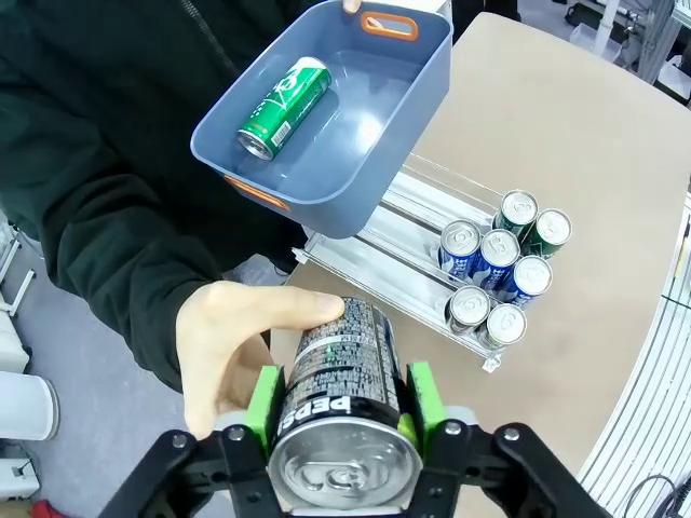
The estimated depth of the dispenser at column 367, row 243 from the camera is 66.1 cm.
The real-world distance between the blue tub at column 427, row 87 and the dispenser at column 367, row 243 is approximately 33.1 cm.
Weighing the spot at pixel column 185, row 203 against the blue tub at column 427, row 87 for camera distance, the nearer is the blue tub at column 427, row 87.
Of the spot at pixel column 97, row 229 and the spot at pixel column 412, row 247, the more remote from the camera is the spot at pixel column 412, row 247.
